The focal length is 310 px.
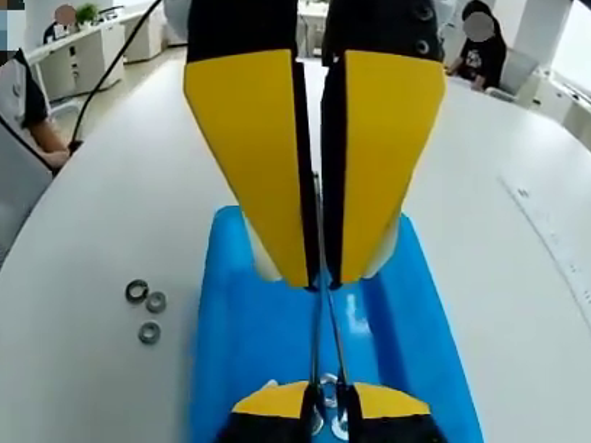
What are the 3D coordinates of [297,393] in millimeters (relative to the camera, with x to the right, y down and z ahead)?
(-1, 56, 90)

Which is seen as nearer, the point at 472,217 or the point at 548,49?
the point at 472,217

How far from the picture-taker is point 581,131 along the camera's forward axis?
1.845m

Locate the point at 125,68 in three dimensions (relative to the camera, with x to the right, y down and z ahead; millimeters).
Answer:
(-2254, -1997, 3183)

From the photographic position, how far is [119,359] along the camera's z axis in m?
0.157

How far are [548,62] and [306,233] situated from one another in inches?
186.16

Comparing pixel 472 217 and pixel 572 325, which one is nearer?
pixel 572 325

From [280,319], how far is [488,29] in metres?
2.203

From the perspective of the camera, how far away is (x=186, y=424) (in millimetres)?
134

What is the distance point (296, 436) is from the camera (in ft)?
0.220

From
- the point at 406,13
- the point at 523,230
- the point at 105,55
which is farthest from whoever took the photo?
the point at 105,55

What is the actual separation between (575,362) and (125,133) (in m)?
0.561

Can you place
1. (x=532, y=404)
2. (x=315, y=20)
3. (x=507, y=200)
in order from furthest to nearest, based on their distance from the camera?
(x=315, y=20) → (x=507, y=200) → (x=532, y=404)

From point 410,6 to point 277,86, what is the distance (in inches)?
1.34

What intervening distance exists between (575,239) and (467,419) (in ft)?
1.110

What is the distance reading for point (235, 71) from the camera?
5.2 cm

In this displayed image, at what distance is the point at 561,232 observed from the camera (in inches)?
10.92

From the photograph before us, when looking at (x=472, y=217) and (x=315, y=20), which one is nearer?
(x=472, y=217)

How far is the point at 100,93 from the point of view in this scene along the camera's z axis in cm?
256.3

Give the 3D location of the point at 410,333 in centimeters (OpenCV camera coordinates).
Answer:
(6.5, 6.4, 15.8)

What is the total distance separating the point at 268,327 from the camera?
0.593 feet

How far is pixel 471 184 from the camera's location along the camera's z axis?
324 millimetres

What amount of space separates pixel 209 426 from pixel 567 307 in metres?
0.308
